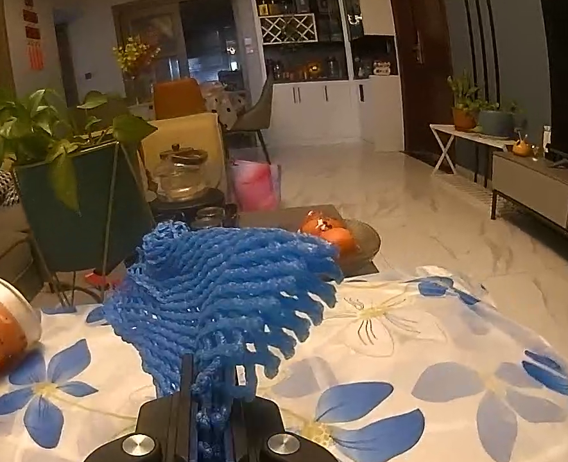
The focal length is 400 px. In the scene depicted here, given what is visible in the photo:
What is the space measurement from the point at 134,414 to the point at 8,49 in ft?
12.136

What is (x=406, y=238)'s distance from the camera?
1944 millimetres

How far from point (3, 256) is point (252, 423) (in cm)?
142.1

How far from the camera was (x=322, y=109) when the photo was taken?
4696 mm

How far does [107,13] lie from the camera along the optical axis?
4.111m

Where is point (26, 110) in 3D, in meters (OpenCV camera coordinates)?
(-0.292, -0.152, 0.381)

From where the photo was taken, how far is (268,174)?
83.42 inches

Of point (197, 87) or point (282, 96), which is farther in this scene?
point (282, 96)

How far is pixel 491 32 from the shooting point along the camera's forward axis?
2.272 metres

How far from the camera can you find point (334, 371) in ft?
0.742

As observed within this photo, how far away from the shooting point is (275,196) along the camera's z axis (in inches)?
84.78

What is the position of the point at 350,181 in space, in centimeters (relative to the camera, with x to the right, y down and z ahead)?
(52.1, -38.7, 306.6)

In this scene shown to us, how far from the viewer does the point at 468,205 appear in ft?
7.776

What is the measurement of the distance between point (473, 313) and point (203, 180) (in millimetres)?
740

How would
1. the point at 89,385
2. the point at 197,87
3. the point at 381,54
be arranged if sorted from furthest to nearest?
the point at 381,54
the point at 197,87
the point at 89,385

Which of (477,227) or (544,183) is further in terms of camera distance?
(477,227)

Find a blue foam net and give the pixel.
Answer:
[223, 289]

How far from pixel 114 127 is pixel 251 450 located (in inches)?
17.06

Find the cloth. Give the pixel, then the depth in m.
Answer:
[402, 366], 0.220 m
